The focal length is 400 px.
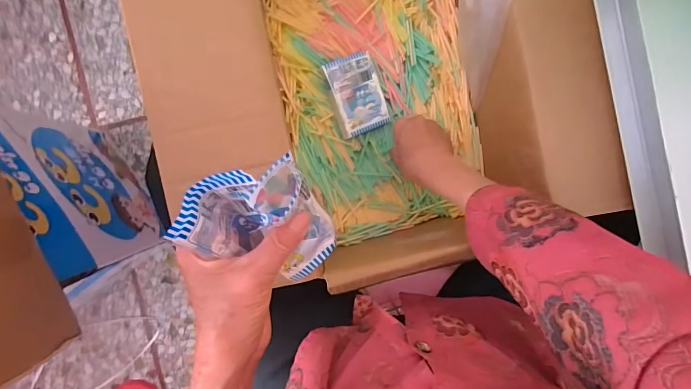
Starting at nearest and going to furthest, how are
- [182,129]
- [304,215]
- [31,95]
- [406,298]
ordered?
[304,215]
[182,129]
[406,298]
[31,95]

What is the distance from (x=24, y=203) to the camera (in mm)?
532

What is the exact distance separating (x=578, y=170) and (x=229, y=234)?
1.185ft

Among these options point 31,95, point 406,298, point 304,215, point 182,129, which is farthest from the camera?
point 31,95

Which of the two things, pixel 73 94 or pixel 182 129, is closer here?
pixel 182 129

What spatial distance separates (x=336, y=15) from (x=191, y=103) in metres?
0.256

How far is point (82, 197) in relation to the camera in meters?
0.671

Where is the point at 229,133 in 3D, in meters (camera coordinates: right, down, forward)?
(-0.123, -0.064, 0.422)

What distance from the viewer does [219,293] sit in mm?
255

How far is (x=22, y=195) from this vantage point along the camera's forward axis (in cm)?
53.6

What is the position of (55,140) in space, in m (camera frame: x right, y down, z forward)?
(-0.517, -0.096, 0.712)

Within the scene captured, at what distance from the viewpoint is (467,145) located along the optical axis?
0.575 metres

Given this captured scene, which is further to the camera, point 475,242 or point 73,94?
point 73,94

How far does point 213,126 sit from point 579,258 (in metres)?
0.348

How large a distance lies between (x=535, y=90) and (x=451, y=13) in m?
0.186

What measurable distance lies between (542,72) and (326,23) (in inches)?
11.47

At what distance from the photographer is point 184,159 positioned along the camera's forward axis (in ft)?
1.312

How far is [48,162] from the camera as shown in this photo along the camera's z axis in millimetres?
647

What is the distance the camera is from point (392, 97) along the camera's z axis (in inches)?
23.23

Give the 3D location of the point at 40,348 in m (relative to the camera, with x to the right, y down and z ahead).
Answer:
(-0.324, 0.163, 0.424)

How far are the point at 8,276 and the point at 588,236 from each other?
0.543 meters

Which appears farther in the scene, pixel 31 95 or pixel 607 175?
pixel 31 95

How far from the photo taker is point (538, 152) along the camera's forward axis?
43.6 centimetres
